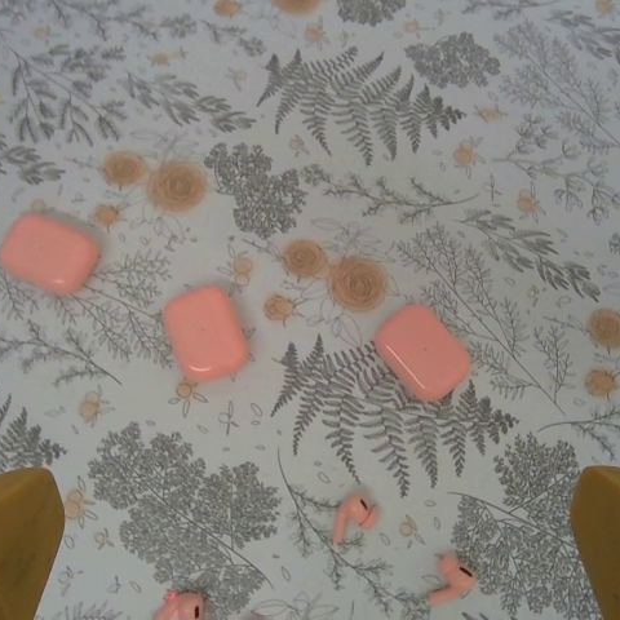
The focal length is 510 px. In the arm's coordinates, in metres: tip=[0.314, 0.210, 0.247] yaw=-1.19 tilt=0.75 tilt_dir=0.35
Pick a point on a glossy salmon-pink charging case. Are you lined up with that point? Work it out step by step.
Glossy salmon-pink charging case: at (211, 348)
Spot straight below the gripper: (306, 469)
Offset right in the image ~ -0.059 m
Offset up in the image ~ 0.073 m
Image right, in the arm's axes = (cos(yaw), sin(yaw)) = (cos(-1.19), sin(-1.19)) = (0.372, -0.928)
Image up, in the arm's axes = (-sin(yaw), cos(yaw)) = (0.928, 0.372)
Move = offset right * image right + offset up * image up = -0.059 * (0.372, -0.928) + 0.073 * (0.928, 0.372) = (0.046, 0.082) m
New position = tip + move = (0.314, 0.210) + (0.046, 0.082) = (0.360, 0.292) m
Distance to move = sqrt(0.046**2 + 0.082**2) = 0.094 m
Lined up (within 0.02 m)? 0.094 >= 0.02, so no
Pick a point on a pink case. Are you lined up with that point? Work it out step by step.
Pink case: at (420, 349)
Spot straight below the gripper: (306, 469)
Offset right in the image ~ 0.071 m
Offset up in the image ~ 0.072 m
Image right, in the arm's axes = (cos(yaw), sin(yaw)) = (cos(-1.19), sin(-1.19)) = (0.372, -0.928)
Image up, in the arm's axes = (-sin(yaw), cos(yaw)) = (0.928, 0.372)
Move = offset right * image right + offset up * image up = 0.071 * (0.372, -0.928) + 0.072 * (0.928, 0.372) = (0.093, -0.039) m
New position = tip + move = (0.314, 0.210) + (0.093, -0.039) = (0.407, 0.171) m
Distance to move = sqrt(0.093**2 + (-0.039)**2) = 0.101 m
Lined up (within 0.02 m)? 0.101 >= 0.02, so no
